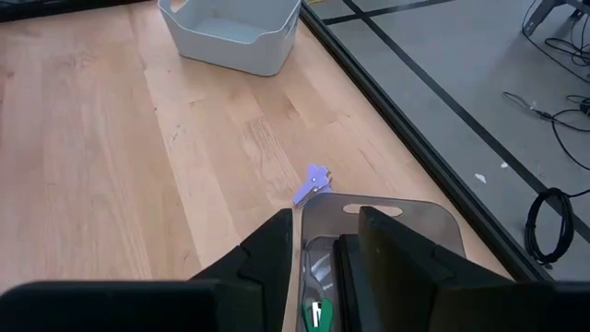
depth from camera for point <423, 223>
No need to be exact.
I'd estimate 28 centimetres.
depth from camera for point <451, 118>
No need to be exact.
I'd estimate 164 centimetres.
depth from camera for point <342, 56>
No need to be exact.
I'd estimate 50 centimetres.
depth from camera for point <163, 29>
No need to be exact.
I'd estimate 53 centimetres.
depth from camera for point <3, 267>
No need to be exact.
I'd estimate 29 centimetres.
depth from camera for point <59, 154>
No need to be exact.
I'd estimate 37 centimetres.
